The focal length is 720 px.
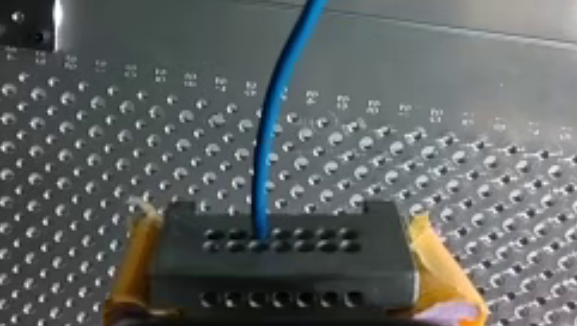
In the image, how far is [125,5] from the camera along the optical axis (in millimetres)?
454

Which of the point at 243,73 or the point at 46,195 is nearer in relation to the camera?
the point at 243,73

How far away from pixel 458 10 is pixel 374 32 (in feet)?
0.17

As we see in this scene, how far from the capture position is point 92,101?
1.557 ft

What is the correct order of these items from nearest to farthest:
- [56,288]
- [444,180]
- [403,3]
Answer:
[403,3] < [444,180] < [56,288]

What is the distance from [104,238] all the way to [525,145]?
290 millimetres

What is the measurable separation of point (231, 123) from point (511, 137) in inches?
7.07

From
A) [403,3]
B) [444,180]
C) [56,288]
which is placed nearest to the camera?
[403,3]

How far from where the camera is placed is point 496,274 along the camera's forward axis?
19.29 inches

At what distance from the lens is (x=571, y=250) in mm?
481

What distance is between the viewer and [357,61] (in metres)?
0.45

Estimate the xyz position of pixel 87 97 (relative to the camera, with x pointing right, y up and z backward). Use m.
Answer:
(-0.133, 0.044, -0.474)

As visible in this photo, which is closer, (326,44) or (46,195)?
(326,44)

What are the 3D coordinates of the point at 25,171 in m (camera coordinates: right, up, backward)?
(-0.181, -0.006, -0.493)

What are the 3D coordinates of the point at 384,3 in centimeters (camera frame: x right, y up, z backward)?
(5.9, 9.8, -44.2)

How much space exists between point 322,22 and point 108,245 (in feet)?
0.70

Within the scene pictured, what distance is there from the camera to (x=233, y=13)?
1.478 ft

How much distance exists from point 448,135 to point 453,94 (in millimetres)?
27

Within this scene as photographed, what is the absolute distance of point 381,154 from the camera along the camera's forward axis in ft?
1.54

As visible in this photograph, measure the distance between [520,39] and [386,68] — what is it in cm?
8.2

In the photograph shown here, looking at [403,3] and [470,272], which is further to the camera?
[470,272]

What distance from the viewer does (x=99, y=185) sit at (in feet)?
1.61

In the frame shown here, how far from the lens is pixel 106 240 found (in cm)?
50.4
